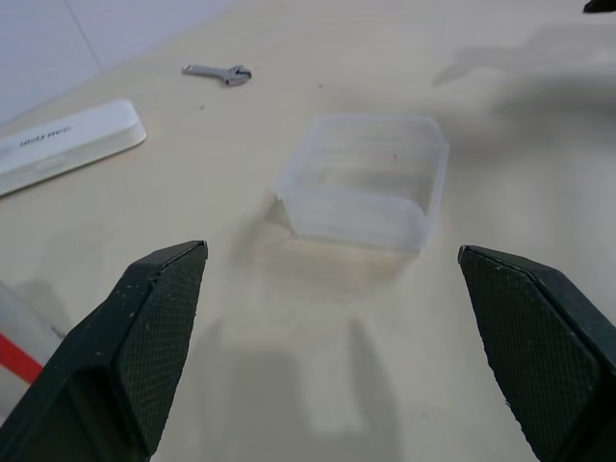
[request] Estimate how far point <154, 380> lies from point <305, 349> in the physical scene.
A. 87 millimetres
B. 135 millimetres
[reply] B.
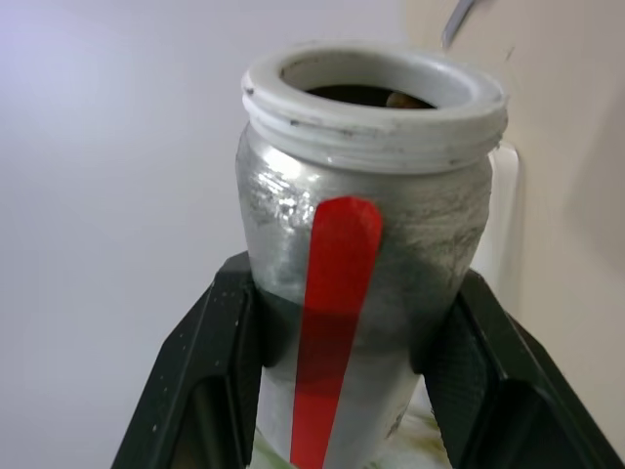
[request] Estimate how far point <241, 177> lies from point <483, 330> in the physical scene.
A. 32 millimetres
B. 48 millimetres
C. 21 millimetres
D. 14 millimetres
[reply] B.
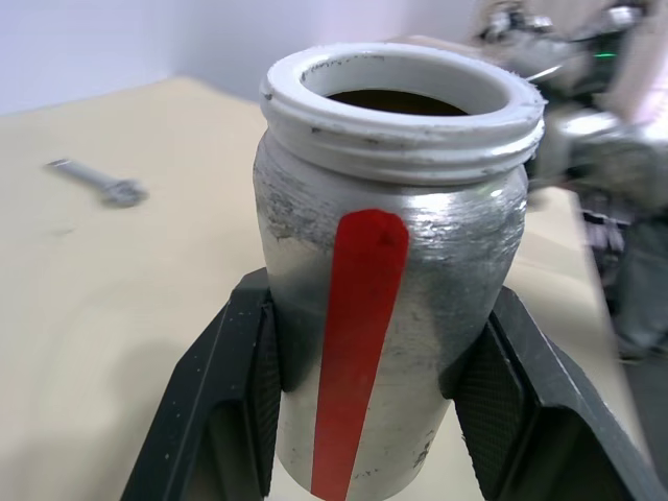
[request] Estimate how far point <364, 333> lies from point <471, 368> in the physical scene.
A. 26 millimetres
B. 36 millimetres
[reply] A.
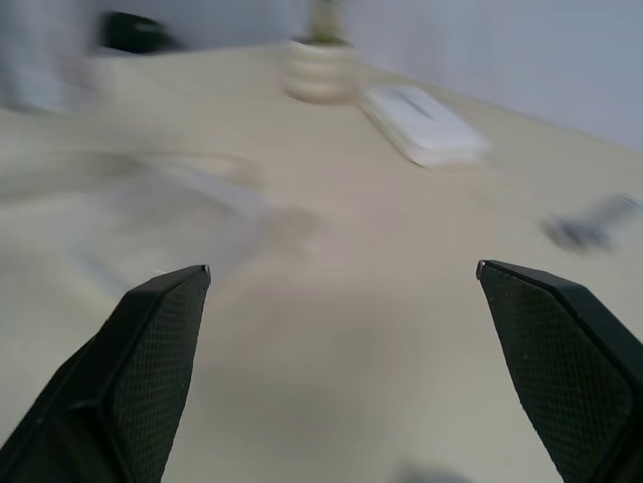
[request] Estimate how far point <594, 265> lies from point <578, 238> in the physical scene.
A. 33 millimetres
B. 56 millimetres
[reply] A.
